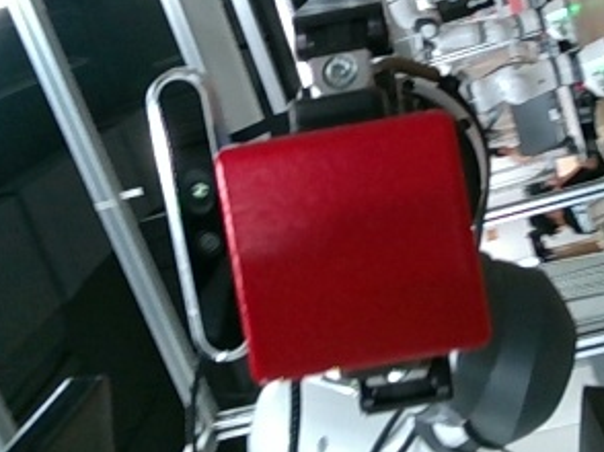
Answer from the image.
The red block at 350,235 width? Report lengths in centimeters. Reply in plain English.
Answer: Approximately 4.9 centimetres.
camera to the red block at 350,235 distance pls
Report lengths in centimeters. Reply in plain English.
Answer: Around 16.3 centimetres.
